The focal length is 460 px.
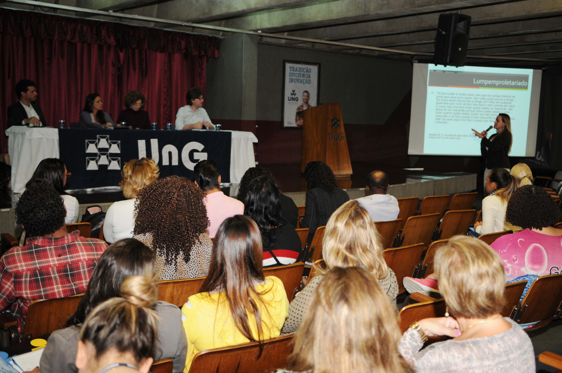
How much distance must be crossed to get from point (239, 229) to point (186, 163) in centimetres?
455

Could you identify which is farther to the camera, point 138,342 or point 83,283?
point 83,283

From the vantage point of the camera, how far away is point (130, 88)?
8.62m

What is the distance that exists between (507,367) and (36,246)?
1948 millimetres

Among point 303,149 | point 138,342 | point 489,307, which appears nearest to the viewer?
point 138,342

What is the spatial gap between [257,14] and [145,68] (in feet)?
7.66

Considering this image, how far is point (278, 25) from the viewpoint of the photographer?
8211 mm

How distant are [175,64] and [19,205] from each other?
24.1ft

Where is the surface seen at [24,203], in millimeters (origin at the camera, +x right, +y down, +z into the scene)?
(-1203, 81, 2170)

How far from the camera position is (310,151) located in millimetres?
7859

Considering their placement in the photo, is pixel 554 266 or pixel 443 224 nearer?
pixel 554 266

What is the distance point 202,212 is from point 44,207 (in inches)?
28.9

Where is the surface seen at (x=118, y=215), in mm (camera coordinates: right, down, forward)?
(-1014, 180, 2887)

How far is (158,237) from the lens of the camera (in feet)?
7.28

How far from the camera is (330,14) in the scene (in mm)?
7402

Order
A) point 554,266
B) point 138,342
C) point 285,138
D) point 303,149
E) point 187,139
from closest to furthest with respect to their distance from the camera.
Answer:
point 138,342 → point 554,266 → point 187,139 → point 303,149 → point 285,138

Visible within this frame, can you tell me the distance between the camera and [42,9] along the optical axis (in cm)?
750

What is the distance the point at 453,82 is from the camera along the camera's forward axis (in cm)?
959

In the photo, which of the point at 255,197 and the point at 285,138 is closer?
the point at 255,197

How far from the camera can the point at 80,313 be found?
1.50 meters

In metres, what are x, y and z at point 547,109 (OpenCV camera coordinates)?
(6.62, -1.92, 11.50)

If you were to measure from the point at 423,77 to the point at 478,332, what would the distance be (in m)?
8.94

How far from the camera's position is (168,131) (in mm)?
5922
